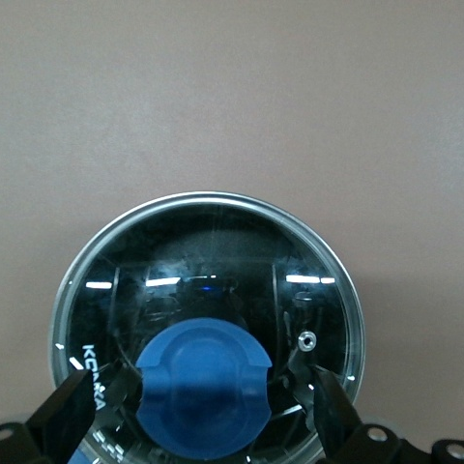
**Question:** How far are the tips of the gripper jaws from the blue knob?
**Answer:** 9 mm.

